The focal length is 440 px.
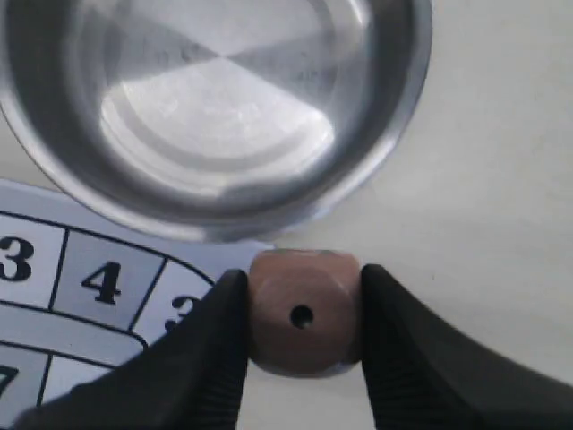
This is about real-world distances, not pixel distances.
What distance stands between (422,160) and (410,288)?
0.068 metres

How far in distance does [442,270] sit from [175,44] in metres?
0.180

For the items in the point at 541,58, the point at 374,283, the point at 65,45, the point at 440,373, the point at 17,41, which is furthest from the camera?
the point at 541,58

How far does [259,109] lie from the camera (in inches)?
8.84

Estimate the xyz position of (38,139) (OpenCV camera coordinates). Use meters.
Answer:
(-0.099, -0.023, 0.180)

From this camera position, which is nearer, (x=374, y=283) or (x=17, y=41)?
(x=374, y=283)

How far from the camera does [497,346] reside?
238mm

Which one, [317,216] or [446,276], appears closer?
[317,216]

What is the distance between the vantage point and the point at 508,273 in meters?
0.237

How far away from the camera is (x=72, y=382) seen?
227mm

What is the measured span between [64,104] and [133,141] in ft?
0.113

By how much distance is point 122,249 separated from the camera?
224 millimetres

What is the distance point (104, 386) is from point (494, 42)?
23.9 centimetres

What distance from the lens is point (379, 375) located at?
0.211 feet

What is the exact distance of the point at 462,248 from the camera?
0.770 feet

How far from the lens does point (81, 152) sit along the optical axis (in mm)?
203

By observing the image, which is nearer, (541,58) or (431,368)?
(431,368)

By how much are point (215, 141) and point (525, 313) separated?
0.188 meters

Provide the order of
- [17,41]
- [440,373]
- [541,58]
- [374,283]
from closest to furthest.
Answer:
[440,373], [374,283], [17,41], [541,58]

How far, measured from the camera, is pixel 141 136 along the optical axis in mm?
222

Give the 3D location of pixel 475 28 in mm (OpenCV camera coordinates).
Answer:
(98, -87, 230)

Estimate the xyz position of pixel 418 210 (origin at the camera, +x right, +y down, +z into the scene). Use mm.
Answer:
(70, 7, 233)

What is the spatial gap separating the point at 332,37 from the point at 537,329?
189 millimetres
